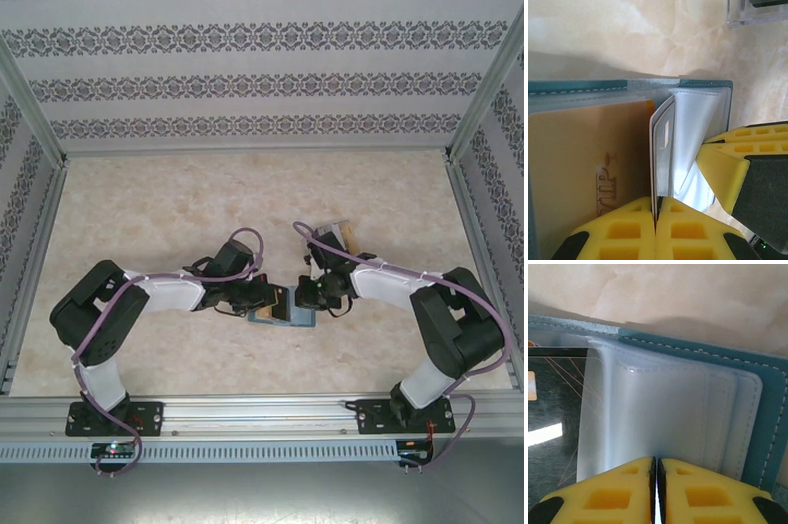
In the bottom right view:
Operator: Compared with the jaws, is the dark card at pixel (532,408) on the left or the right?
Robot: left
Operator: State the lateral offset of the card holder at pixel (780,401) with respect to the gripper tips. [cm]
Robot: 3.5 to the right
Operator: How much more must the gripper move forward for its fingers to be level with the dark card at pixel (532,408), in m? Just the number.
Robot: 0.010
